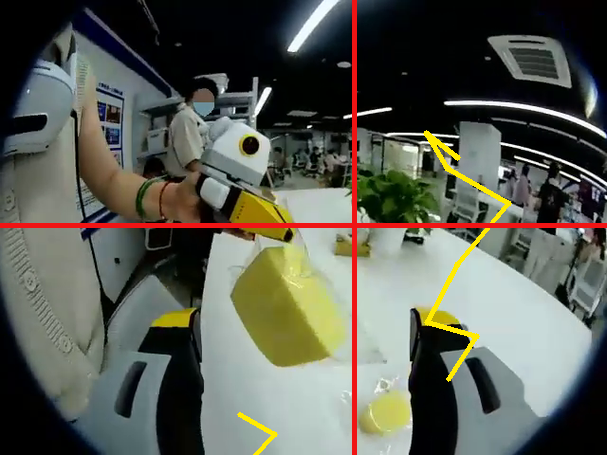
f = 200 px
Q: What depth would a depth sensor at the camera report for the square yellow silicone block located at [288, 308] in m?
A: roughly 0.12 m
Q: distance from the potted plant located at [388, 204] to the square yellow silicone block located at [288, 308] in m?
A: roughly 0.56 m
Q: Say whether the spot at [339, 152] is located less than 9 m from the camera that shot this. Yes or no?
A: yes
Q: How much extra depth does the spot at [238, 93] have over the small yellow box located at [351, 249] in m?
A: roughly 1.08 m
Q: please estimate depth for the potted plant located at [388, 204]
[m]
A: roughly 0.60 m
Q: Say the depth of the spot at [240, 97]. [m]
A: roughly 1.88 m
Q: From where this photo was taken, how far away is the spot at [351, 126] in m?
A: roughly 5.44 m
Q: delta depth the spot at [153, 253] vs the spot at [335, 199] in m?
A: roughly 0.31 m
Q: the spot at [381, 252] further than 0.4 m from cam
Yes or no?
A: yes
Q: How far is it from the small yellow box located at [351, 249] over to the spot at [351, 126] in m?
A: roughly 5.76 m
